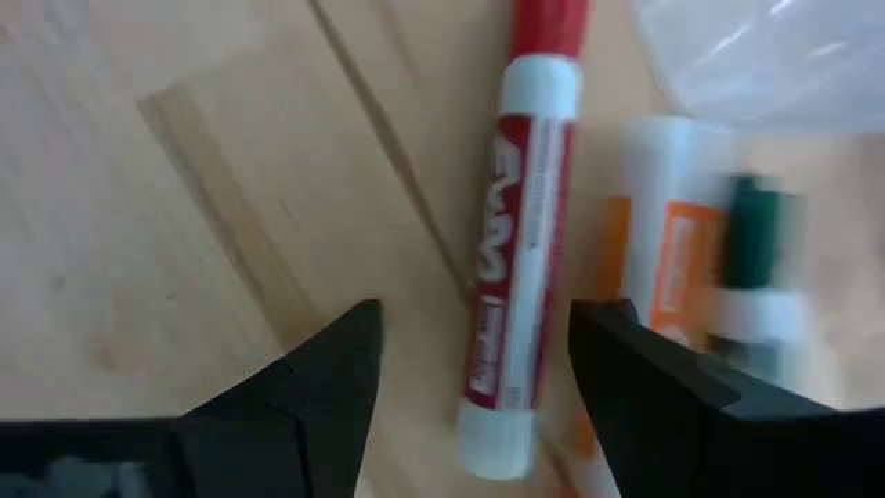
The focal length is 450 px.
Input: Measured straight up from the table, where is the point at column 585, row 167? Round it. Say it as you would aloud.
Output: zero centimetres
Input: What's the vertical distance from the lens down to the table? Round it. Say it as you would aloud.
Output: eleven centimetres
